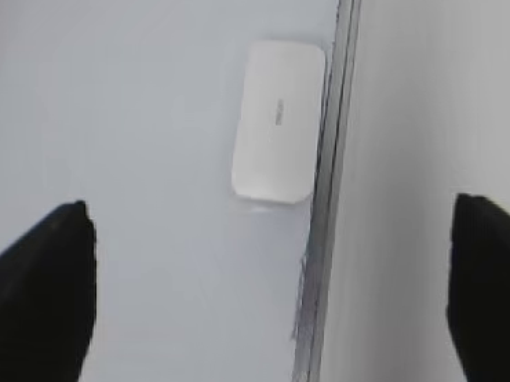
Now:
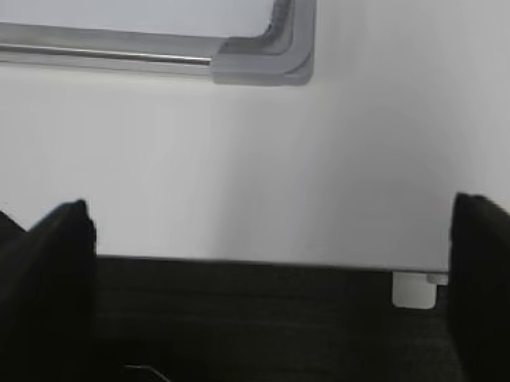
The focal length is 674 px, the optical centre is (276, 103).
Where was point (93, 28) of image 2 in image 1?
out of view
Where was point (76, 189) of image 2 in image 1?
out of view
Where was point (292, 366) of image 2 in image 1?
out of view
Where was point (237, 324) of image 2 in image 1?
out of view
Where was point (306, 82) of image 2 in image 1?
out of view
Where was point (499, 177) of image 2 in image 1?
out of view
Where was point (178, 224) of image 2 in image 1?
out of view
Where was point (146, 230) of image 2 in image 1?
out of view
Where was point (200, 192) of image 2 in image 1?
out of view
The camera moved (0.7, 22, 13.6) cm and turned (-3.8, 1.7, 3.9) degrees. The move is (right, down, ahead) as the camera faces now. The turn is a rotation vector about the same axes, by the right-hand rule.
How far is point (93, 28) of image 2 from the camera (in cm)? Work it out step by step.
Same point in image 1: out of view, so can't triangulate
Estimated depth ≈ 32.9 cm
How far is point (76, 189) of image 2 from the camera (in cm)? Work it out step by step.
Same point in image 1: out of view, so can't triangulate
Estimated depth ≈ 31.0 cm
